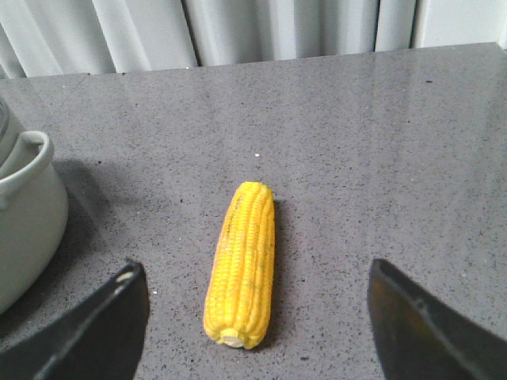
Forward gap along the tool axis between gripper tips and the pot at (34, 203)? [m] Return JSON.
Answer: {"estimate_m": 0.220}
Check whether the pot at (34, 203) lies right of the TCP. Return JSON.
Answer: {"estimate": false}
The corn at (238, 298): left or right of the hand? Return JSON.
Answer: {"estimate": "left"}
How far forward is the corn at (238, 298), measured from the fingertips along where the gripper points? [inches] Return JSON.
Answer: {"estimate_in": 5.3}
